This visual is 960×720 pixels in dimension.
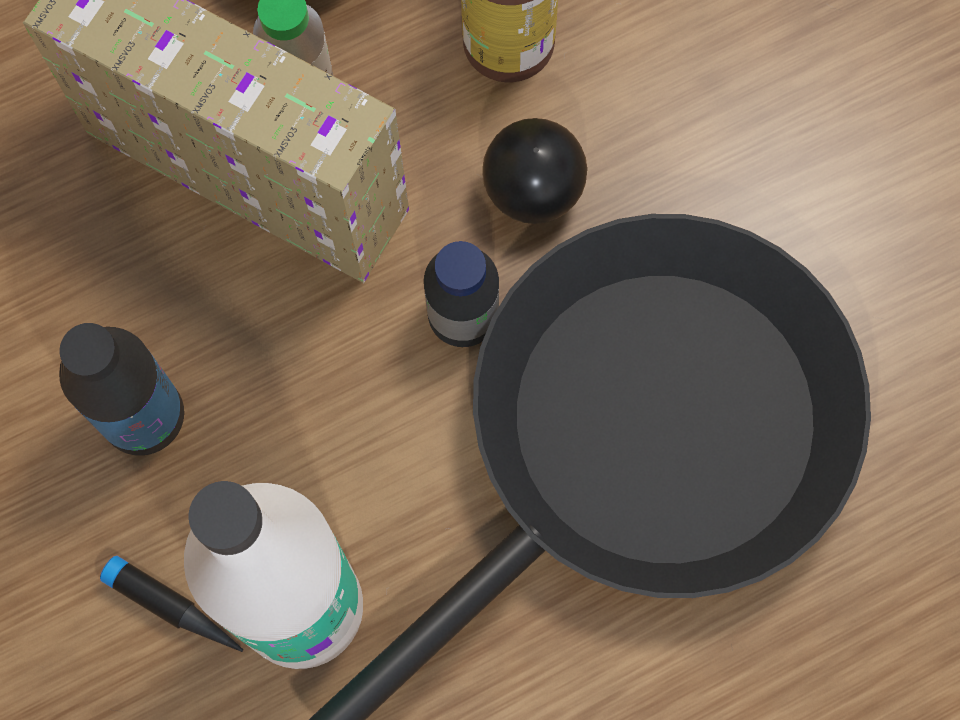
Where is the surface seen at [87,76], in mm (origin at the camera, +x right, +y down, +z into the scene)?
(-231, -167, 972)

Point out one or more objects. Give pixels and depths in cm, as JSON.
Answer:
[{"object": "box", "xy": [232, 121], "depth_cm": 92.4}]

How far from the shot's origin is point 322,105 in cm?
92.6

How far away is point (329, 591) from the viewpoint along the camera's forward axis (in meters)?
0.835

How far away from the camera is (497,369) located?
40.04 inches

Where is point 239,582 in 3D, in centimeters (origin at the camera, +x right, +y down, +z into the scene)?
(-11.4, 10.5, 78.2)

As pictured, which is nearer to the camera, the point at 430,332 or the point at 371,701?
the point at 371,701

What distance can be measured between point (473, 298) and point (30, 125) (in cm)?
33.9

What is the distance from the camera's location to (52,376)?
104.9 cm

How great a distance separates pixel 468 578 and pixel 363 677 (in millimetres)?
84

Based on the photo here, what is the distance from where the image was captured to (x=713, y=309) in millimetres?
1053

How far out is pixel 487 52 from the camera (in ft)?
3.502

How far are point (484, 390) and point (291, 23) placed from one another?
253mm

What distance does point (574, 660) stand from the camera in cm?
99.7

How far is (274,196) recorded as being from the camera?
991mm

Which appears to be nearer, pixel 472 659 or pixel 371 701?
pixel 371 701

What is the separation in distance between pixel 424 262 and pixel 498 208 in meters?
0.061
